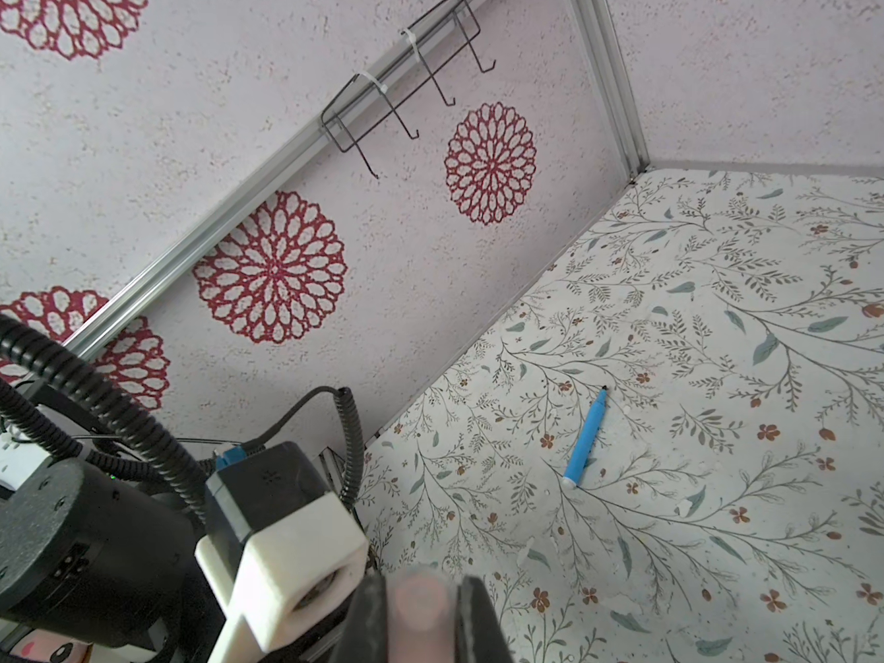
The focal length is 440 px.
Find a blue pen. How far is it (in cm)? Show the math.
Location: (588, 434)
Opposite edges: (569, 483), (606, 387)
Size in pixels = sqrt((606 - 569)^2 + (483 - 387)^2) = 103 px
Actual size ≈ 11.6 cm
Distance from the camera = focal length * actual size / size in pixels = 440 * 11.6 / 103 = 49.6 cm
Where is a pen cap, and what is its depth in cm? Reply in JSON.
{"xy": [421, 590], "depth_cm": 8.4}
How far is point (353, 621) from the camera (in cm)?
7.9
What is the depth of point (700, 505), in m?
0.39
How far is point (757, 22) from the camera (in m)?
0.53
